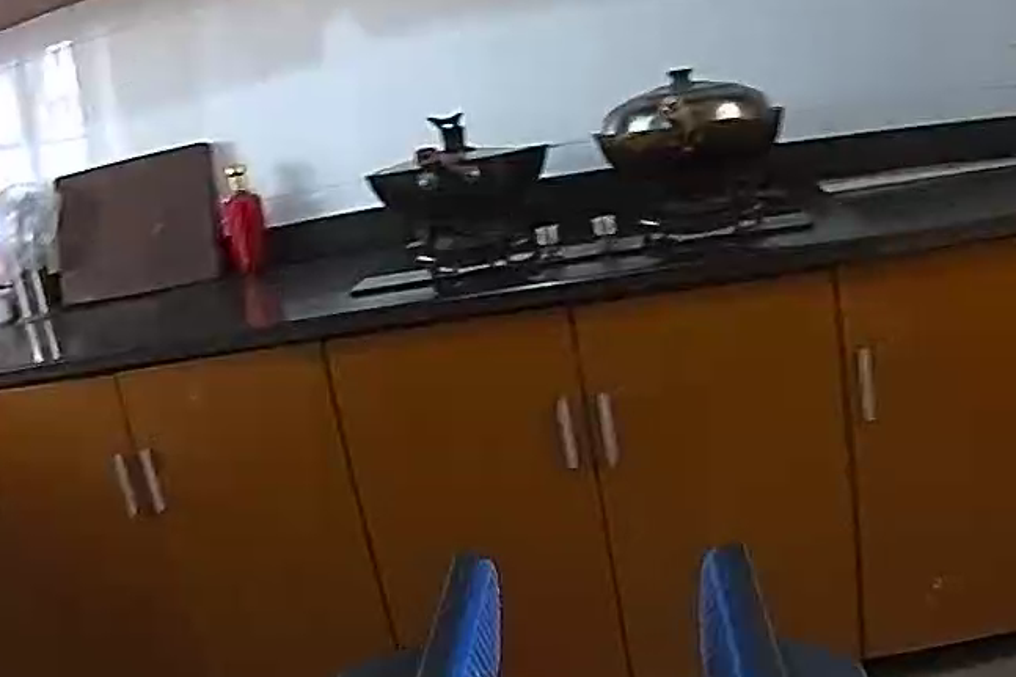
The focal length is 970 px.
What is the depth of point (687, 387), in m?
1.404
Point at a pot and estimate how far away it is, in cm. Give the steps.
Position in the image: (694, 131)
Opposite edges: (613, 110), (765, 154)
Size in pixels = √((765 − 613)² + (154 − 110)²) = 158 px
Physical size ≈ 25.8 cm
Depth = focal length × physical size / size in pixels = 970 × 25.8 / 158 = 158.4 cm
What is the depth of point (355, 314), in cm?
141.3
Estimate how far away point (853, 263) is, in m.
1.348
